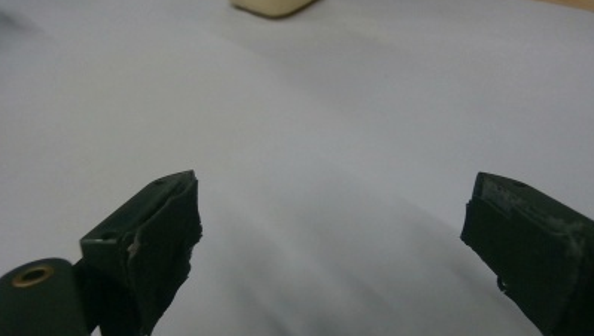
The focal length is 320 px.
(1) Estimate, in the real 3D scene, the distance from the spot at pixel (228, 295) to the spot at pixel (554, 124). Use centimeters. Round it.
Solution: 20
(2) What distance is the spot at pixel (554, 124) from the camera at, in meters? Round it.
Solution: 0.19
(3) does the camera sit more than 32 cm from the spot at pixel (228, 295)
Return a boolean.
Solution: False
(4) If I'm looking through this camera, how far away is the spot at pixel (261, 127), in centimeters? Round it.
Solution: 20
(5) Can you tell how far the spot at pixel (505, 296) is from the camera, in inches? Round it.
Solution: 5
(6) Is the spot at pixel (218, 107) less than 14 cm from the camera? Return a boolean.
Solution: False
